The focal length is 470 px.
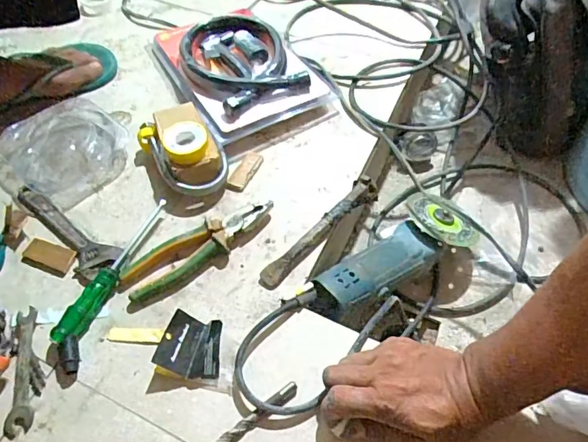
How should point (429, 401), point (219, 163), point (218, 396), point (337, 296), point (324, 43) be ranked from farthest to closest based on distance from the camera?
point (324, 43) → point (219, 163) → point (337, 296) → point (218, 396) → point (429, 401)

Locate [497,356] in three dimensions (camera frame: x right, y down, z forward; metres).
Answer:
(0.164, 0.109, 0.382)

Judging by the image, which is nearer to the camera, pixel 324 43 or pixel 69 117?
pixel 69 117

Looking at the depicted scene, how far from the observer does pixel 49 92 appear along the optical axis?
0.687 metres

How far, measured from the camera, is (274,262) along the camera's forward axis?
0.526 metres

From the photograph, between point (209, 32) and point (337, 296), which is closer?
point (337, 296)

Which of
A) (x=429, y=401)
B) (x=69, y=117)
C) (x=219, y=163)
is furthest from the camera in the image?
(x=69, y=117)

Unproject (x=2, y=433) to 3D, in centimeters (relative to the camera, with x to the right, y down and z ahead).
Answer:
(-28.2, 20.5, 44.4)

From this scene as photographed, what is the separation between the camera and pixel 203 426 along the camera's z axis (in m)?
0.448

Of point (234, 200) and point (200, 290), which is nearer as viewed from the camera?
point (200, 290)

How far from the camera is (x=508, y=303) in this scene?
2.111ft

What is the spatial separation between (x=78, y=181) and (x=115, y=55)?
9.93 inches

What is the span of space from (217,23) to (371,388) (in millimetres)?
592

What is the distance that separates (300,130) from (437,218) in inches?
8.78

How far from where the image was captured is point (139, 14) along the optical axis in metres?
0.817

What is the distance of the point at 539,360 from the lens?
354 millimetres

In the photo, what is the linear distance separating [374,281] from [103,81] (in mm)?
513

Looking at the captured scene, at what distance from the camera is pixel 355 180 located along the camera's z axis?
595 mm

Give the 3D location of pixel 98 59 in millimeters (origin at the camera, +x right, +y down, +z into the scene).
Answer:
(-305, -252, 722)

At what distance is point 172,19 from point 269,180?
1.401 ft

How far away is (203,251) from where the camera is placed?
529 mm

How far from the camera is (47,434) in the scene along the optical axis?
0.442 m

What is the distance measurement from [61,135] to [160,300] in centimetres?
30.5
